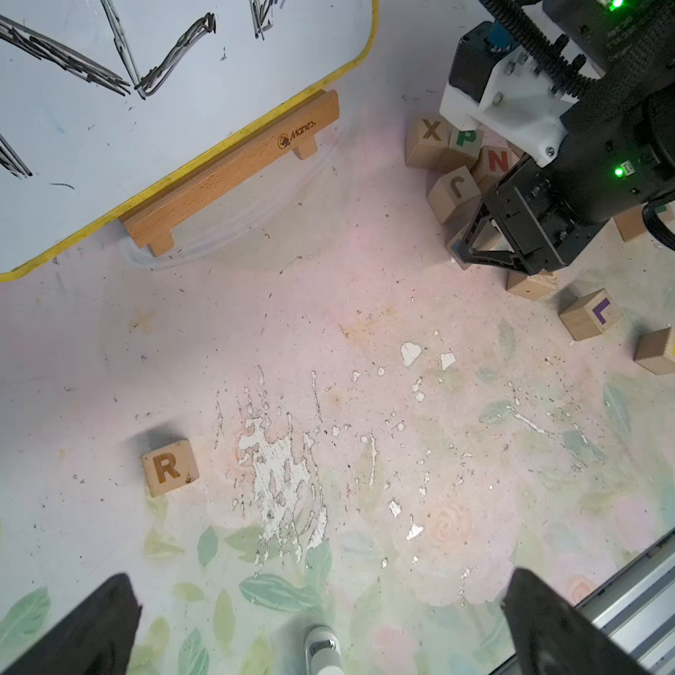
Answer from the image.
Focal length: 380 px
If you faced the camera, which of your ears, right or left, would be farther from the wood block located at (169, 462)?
Left.
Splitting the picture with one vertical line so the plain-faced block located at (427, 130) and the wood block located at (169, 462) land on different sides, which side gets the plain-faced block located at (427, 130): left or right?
Right.
